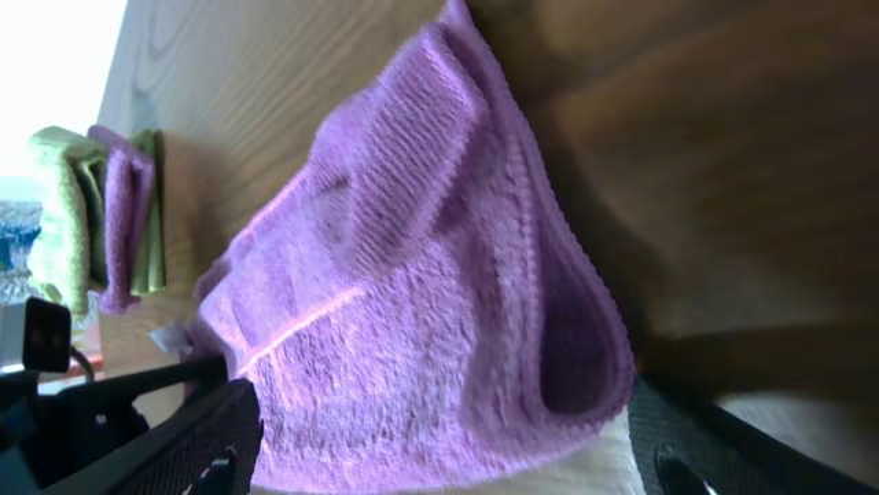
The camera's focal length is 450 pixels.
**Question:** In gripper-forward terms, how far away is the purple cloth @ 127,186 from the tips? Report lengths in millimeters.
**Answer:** 283 mm

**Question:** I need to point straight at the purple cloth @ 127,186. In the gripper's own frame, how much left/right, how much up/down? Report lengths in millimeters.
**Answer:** left 260 mm / down 37 mm

